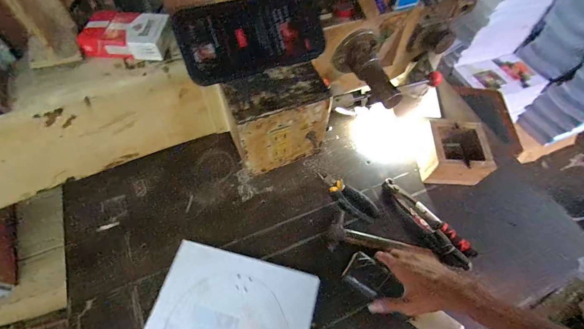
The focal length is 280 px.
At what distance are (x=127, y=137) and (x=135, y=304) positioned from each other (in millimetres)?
295

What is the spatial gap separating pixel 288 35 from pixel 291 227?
0.381m

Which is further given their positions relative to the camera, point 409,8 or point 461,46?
point 461,46

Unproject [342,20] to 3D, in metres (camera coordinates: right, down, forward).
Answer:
(0.069, -0.197, 0.389)

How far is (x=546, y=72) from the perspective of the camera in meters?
1.618

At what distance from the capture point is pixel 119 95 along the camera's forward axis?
1.105ft

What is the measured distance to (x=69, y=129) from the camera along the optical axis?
1.135 ft

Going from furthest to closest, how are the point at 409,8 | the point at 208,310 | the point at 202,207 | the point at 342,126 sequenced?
the point at 342,126 > the point at 202,207 > the point at 208,310 > the point at 409,8

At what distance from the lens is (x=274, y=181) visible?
0.624 m

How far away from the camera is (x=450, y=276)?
1.328 feet

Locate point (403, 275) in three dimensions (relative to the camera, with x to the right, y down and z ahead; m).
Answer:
(0.176, 0.176, 0.442)

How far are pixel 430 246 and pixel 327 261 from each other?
0.654 ft

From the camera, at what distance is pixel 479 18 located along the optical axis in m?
1.287

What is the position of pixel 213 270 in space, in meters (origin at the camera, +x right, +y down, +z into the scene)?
(-0.141, 0.191, 0.508)

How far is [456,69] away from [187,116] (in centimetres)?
163.2

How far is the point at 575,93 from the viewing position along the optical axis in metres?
1.499

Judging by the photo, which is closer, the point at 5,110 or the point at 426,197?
the point at 5,110

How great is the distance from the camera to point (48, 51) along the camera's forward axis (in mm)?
319

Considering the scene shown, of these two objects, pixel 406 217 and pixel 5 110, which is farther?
pixel 406 217

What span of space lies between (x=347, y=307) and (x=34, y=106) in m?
0.562

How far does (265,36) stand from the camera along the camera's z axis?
1.122 ft

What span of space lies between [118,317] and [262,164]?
0.368 meters

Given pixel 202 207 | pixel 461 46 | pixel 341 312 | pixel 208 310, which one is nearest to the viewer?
pixel 208 310
